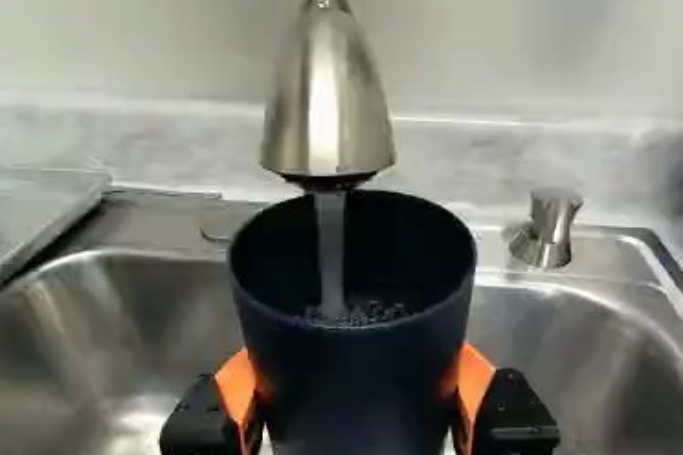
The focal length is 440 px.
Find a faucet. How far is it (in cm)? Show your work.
Location: (542, 243)
Edges: (536, 267), (553, 188)
Span in the image = sqrt((553 - 536)^2 + (267 - 188)^2) = 81 px
Actual span: about 6.9 cm
Depth = focal length * actual span / span in the image = 440 * 6.9 / 81 = 37.5 cm
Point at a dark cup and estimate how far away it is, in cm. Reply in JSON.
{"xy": [355, 395], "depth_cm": 12.1}
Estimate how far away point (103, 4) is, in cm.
42.1
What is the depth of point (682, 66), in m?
0.39
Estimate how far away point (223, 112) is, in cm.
45.0
